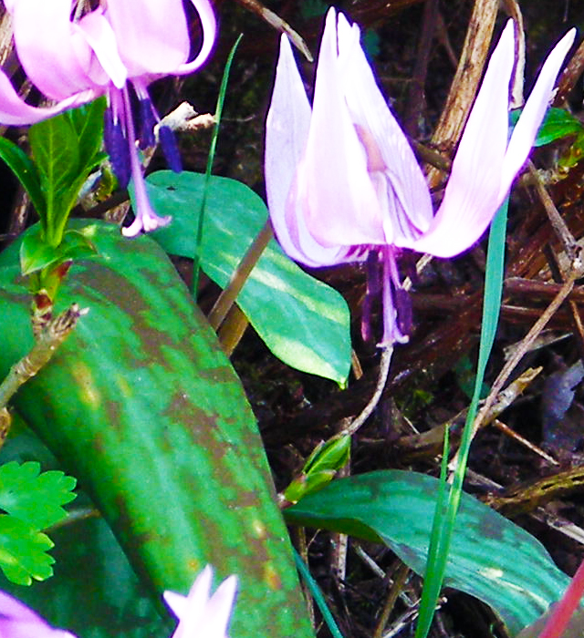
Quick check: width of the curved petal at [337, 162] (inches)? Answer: I'd say 0.4 inches.
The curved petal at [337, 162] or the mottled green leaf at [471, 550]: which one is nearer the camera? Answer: I'd say the curved petal.
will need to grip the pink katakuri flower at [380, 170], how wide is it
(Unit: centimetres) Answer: The pink katakuri flower at [380, 170]: about 5.8 centimetres.
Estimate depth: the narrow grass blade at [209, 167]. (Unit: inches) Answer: Looks like 13.1 inches.
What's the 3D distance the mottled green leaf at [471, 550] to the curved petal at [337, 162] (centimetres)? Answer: My estimate is 11.8 centimetres.
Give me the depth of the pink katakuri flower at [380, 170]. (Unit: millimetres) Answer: I'd estimate 292 millimetres.
